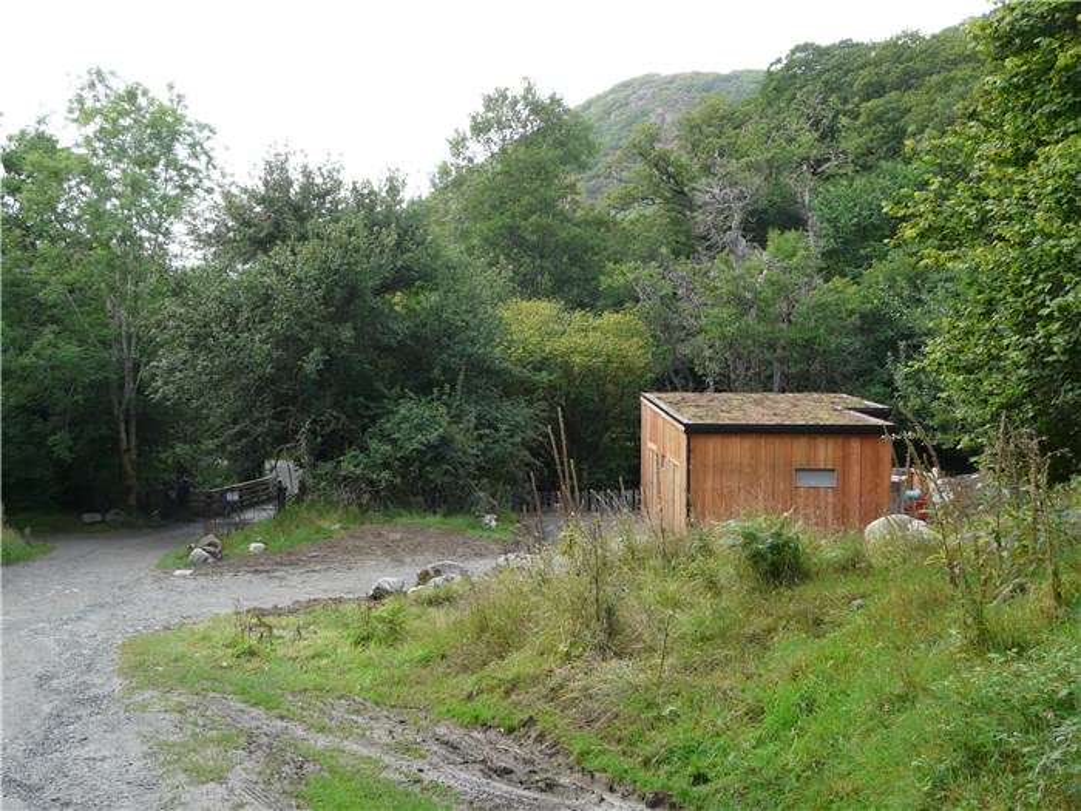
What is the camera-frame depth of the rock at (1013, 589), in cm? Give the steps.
Edges: (994, 604), (1027, 578)
Actual size parallel to the image plane: about 27.9 cm
Size in the image = sqrt((1027 - 994)^2 + (604 - 578)^2) = 42 px
Focal length: about 870 px
Distance = focal length * actual size / size in the image = 870 * 27.9 / 42 = 577.9 cm
